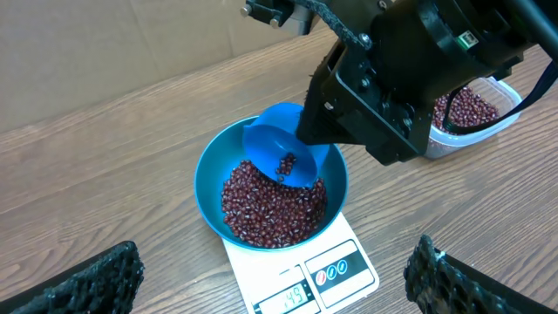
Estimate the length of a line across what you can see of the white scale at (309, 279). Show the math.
Physical size ≈ 15.7 cm
Edge pixels: (239, 285), (367, 256)
Size in pixels = √((367 − 239)² + (285 − 256)²) = 131 px
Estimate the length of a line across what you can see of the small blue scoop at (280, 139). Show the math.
Physical size ≈ 9.0 cm
Edge pixels: (262, 113), (311, 184)
Size in pixels = √((311 − 262)² + (184 − 113)²) = 86 px
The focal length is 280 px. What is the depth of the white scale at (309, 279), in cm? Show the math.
Distance = focal length × physical size ÷ size in pixels = 280 × 15.7 ÷ 131 = 33.6 cm
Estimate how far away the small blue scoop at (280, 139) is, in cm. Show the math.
Distance = focal length × physical size ÷ size in pixels = 280 × 9.0 ÷ 86 = 29.3 cm
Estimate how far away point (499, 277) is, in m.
0.344
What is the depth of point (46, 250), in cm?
37.3
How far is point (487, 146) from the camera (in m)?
0.448
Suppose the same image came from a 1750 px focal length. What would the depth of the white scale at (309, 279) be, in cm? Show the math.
Distance = focal length × physical size ÷ size in pixels = 1750 × 15.7 ÷ 131 = 209.7 cm
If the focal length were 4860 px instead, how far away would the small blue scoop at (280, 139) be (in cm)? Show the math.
Distance = focal length × physical size ÷ size in pixels = 4860 × 9.0 ÷ 86 = 508.6 cm
